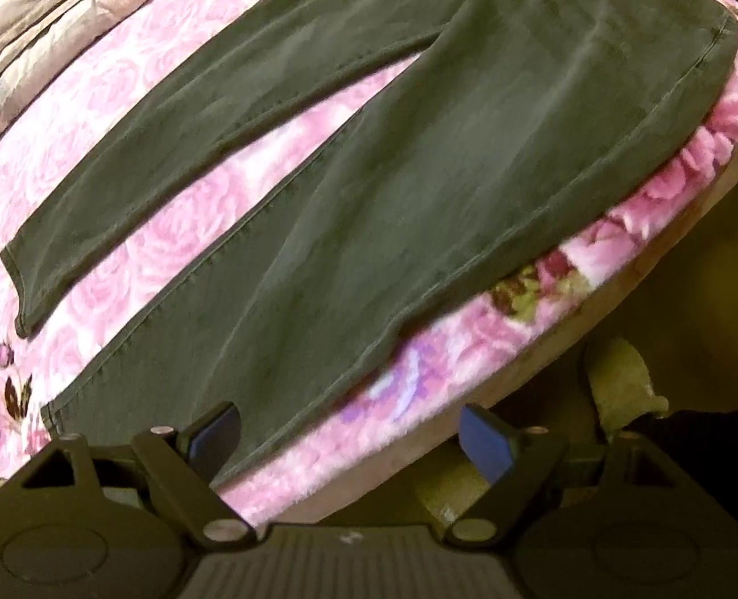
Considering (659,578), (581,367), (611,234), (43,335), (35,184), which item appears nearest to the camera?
(659,578)

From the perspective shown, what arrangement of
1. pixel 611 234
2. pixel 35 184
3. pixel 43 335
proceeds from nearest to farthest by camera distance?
pixel 611 234 < pixel 43 335 < pixel 35 184

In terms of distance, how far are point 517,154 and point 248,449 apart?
0.286 meters

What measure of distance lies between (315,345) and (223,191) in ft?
0.548

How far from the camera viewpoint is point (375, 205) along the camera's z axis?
0.986ft

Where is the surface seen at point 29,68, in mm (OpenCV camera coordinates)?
(-553, -392, 446)

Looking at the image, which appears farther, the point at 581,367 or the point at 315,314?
the point at 581,367

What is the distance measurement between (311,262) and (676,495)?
25.8 cm

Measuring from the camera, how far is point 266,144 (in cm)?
35.1

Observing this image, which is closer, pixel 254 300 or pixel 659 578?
pixel 659 578

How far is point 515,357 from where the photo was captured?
10.71 inches

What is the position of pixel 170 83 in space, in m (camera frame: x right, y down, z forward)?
(-0.217, -0.242, 0.388)

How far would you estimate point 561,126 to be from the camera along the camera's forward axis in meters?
0.282

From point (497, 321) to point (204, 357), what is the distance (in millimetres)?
212

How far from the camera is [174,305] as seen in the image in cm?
31.4

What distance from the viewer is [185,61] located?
1.299 ft

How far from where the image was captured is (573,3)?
316 millimetres

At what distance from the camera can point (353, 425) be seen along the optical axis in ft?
0.894

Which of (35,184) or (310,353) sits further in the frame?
(35,184)

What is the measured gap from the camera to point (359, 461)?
270 millimetres

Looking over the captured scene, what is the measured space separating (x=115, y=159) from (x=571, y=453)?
1.494ft

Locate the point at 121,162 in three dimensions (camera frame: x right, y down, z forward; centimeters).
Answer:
(-25.2, -14.4, 36.5)

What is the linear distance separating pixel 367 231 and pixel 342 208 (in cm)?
2.4
